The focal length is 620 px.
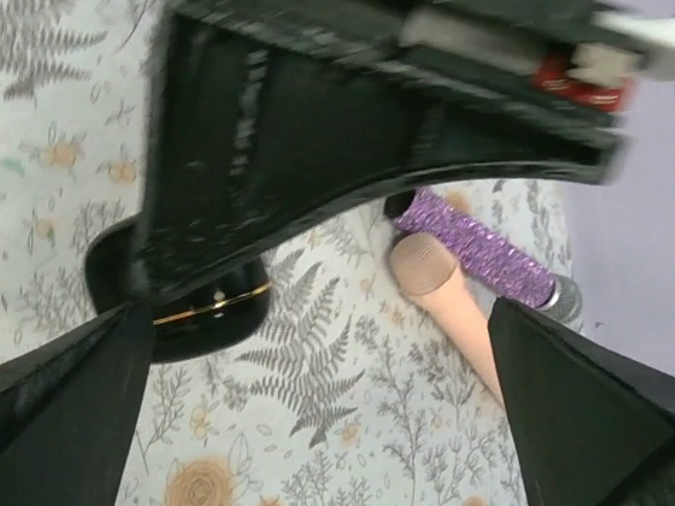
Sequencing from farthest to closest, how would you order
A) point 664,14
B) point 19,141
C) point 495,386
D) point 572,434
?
1. point 664,14
2. point 495,386
3. point 19,141
4. point 572,434

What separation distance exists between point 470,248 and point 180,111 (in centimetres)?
38.6

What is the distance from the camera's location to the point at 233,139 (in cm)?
14.3

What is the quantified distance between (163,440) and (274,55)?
0.285 meters

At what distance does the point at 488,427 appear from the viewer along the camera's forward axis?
0.549 m

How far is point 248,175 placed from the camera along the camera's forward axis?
0.478 ft

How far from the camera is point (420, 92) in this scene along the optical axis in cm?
12.7

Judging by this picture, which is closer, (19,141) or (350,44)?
(350,44)

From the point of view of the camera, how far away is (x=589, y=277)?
0.680 meters

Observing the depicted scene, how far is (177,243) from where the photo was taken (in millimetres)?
157

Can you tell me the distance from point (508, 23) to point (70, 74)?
0.951ft

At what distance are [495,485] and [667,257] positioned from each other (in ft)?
0.930

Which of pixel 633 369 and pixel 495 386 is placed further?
pixel 495 386

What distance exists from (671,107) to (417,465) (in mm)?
409

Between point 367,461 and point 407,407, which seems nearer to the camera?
point 367,461

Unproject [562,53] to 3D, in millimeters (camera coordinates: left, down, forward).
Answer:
(-46, -41, 125)

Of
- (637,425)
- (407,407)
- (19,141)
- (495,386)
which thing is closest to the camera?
(637,425)

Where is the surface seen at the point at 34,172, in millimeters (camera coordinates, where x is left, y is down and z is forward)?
(161, -43, 320)

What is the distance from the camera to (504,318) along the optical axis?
14.2cm

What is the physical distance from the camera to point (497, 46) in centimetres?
12.5

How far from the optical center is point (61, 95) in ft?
1.089

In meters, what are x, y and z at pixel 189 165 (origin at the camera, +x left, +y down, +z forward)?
(0.036, -0.021, 0.147)
